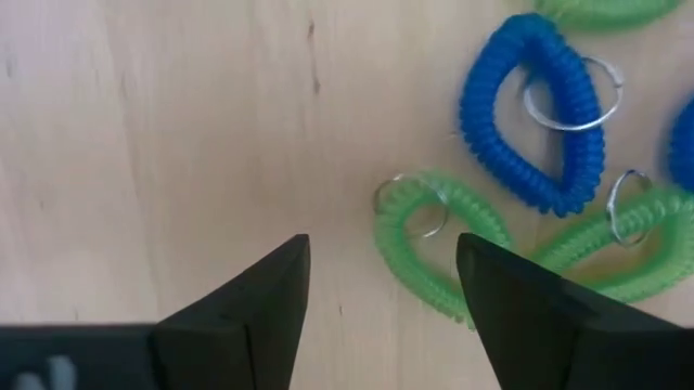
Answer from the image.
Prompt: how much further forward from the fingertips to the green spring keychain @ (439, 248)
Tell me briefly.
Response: 1.5 cm in the pointing direction.

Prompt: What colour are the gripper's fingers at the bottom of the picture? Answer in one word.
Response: Black

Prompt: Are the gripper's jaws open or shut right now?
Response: The gripper's jaws are open, with a gap between them.

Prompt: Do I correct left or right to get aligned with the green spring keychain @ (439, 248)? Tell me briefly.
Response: Hmm, right.

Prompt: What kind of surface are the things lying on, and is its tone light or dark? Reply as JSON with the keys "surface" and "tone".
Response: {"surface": "wood", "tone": "light"}

